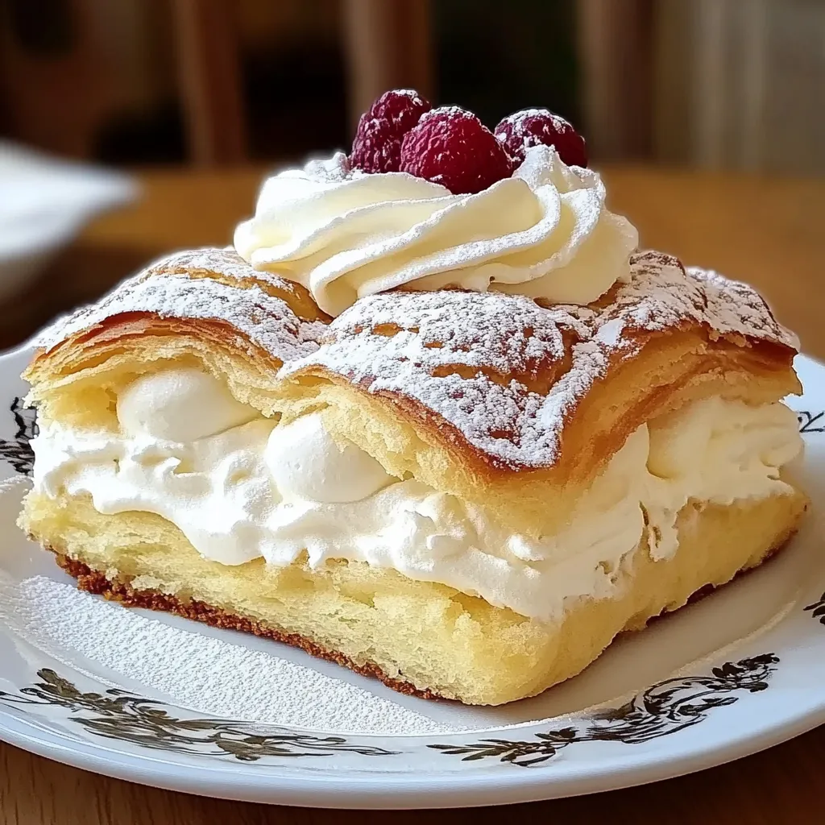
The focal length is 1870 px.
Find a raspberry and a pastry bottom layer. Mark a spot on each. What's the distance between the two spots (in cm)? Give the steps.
Raspberry: at (454, 151), depth ≈ 32.1 cm
Pastry bottom layer: at (396, 603), depth ≈ 29.4 cm
Offset in the image plane ≈ 7.5 cm
Depth offset = 32.1 - 29.4 = 2.7 cm
Straight-line distance = sqrt(offset in the image plane^2 + depth offset^2) = sqrt(7.5^2 + 2.7^2) = 8.0 cm
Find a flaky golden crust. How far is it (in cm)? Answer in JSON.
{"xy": [436, 366], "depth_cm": 28.5}
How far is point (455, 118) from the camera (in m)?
0.322
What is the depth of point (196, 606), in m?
0.317
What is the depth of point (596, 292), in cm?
31.2
